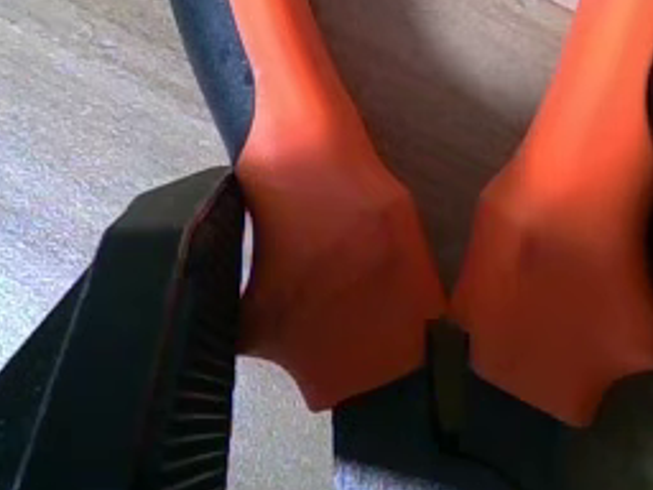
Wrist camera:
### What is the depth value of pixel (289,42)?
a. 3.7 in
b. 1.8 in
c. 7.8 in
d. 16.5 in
a.

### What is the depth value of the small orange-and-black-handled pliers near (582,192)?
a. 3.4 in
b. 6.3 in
a.

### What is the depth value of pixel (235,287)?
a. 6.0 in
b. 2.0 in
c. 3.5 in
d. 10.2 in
c.

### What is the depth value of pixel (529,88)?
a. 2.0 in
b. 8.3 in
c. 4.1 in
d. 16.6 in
c.

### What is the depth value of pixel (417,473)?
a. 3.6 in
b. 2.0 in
a.

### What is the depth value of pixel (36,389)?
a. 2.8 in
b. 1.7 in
a.

